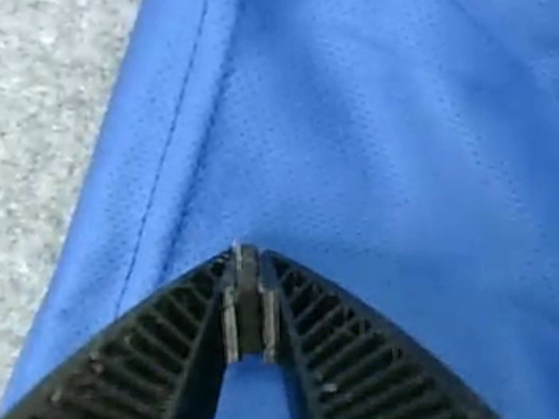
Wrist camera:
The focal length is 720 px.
Measured in 3D, the distance from point (443, 256) to point (105, 211) is 59mm.
In this image, the depth of point (105, 211) is roughly 121mm.
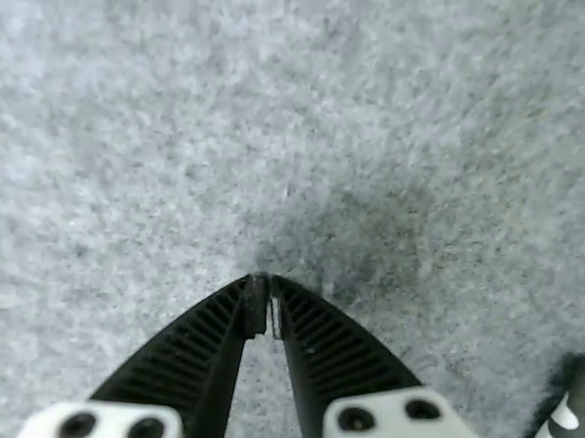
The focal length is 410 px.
Measured in 3D, the distance from point (446, 257) to point (483, 262) is 11mm.
In this image, the depth of point (17, 229) is roughly 113mm.
